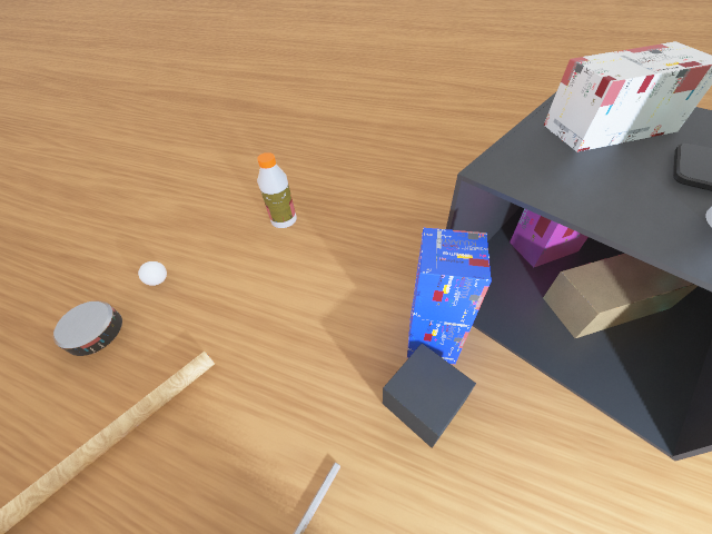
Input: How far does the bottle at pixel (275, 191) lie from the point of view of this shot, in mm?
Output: 615 mm.
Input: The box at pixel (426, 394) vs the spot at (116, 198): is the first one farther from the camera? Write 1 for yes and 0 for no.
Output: 0
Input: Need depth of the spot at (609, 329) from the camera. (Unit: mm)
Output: 499 mm.
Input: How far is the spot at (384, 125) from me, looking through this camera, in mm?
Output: 925 mm.
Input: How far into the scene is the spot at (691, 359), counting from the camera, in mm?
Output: 465 mm.
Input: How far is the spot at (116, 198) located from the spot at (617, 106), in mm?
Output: 930 mm.
